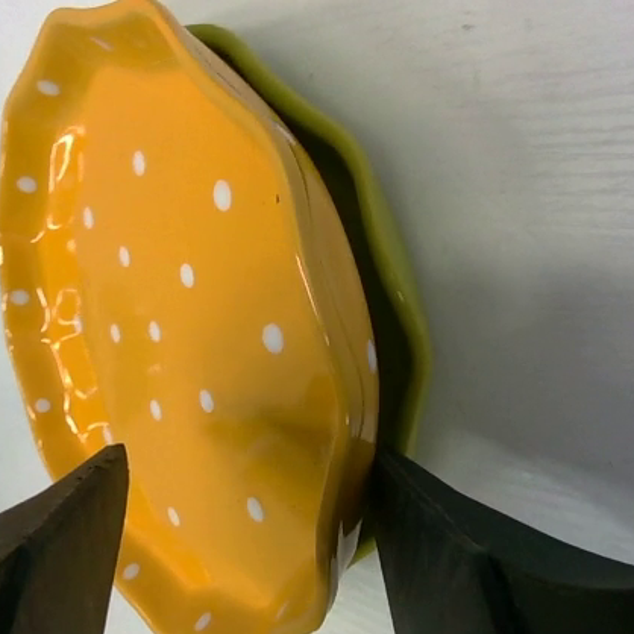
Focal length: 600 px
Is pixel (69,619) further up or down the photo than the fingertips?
In the photo, pixel (69,619) appears further down.
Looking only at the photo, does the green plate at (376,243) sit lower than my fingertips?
No.
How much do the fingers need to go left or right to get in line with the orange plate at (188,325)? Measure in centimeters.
Best guess: 1.7 centimeters left.
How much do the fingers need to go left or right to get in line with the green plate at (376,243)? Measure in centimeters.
Best guess: 3.1 centimeters right.
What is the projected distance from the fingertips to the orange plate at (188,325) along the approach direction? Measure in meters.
About 0.045 meters along the axis.
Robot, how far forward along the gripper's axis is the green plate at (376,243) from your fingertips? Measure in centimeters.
3.2 centimeters along the approach axis.
